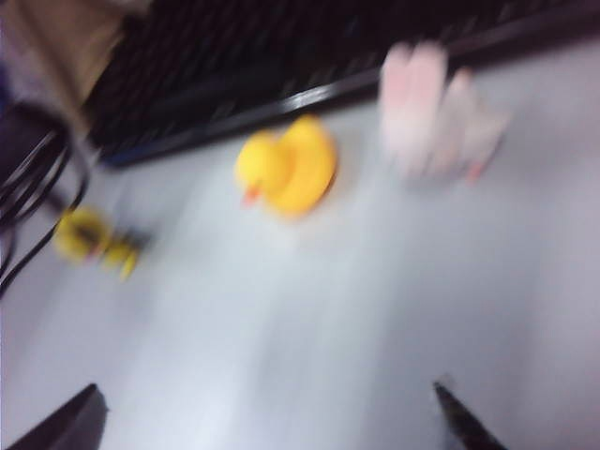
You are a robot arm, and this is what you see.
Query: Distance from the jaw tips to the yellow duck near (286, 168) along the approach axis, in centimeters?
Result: 12.9 cm.
